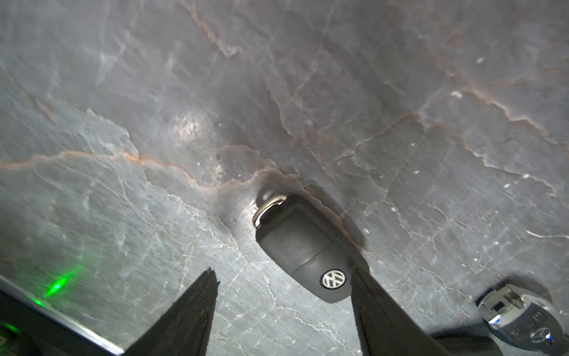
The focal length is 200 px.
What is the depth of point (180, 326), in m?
0.063
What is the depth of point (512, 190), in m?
0.108
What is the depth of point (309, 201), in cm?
10.8
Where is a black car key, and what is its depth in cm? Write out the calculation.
Position in the image: (303, 246)
Opposite edges: (286, 272), (332, 222)
Span in pixels = sqrt((332 - 286)**2 + (272 - 222)**2) = 68 px
True span ~ 3.4 cm
Distance = focal length * true span / span in pixels = 200 * 3.4 / 68 = 10.0 cm
